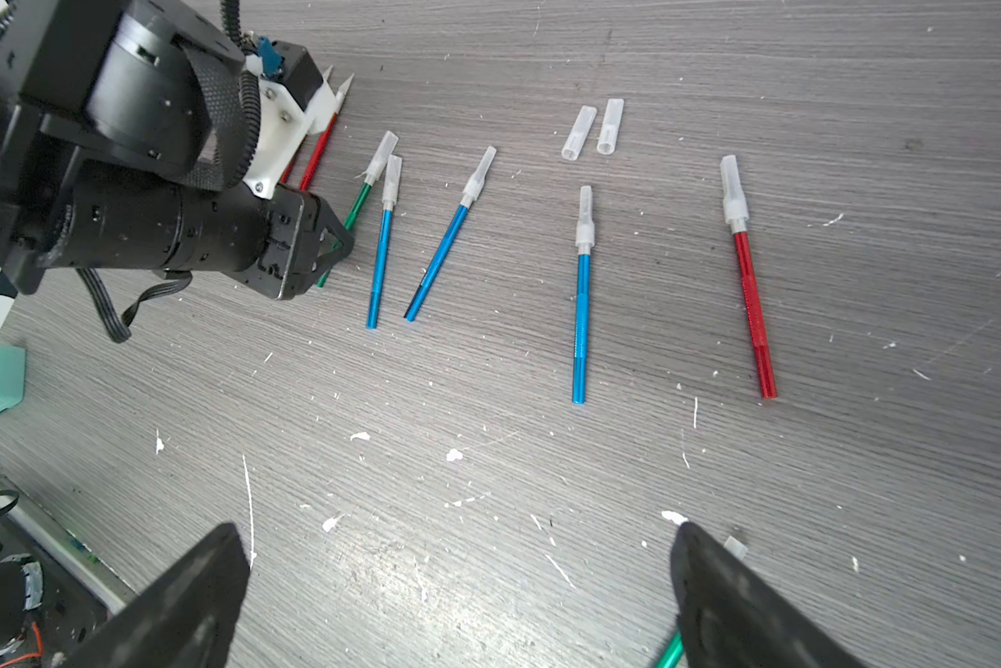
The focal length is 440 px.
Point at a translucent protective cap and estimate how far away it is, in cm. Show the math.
Pixel: (393, 162)
Opposite edges: (388, 209), (395, 155)
Size in pixels = √((395 - 388)² + (209 - 155)²) = 54 px
True size ≈ 4.8 cm
Distance = focal length × true size / size in pixels = 440 × 4.8 / 54 = 39.1 cm
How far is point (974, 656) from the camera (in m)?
0.197
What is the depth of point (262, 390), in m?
0.374
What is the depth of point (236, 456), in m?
0.365
